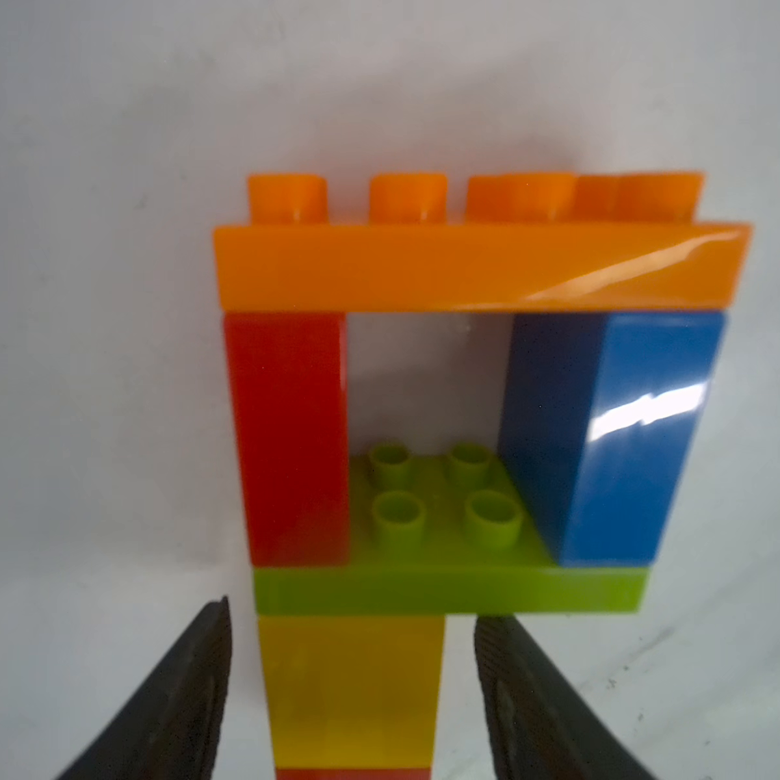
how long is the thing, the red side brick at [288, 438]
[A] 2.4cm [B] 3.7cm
B
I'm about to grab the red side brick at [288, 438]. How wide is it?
1.5cm
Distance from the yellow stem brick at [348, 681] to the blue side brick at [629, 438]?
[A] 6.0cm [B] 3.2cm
A
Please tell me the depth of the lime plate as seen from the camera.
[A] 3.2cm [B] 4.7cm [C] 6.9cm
C
